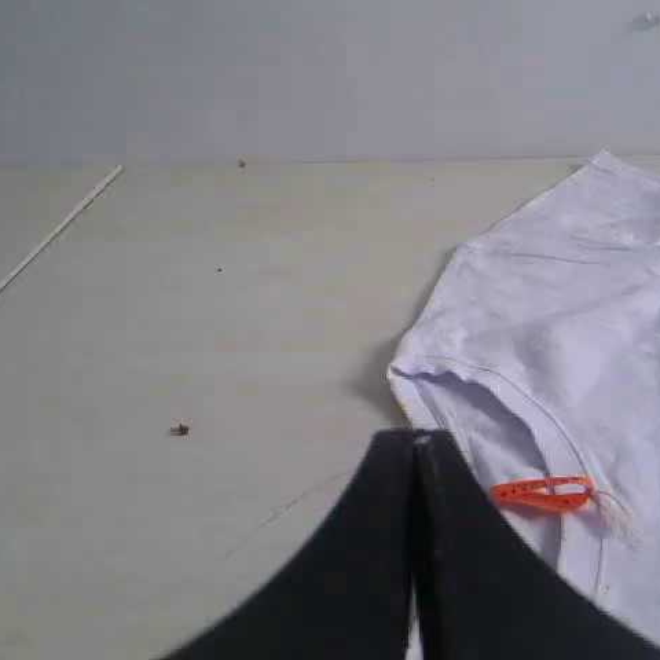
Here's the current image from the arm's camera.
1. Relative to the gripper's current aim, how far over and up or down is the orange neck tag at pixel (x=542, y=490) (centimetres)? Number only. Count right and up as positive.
(6.1, -12.8)
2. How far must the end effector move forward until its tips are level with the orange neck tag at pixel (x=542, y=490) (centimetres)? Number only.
17.1
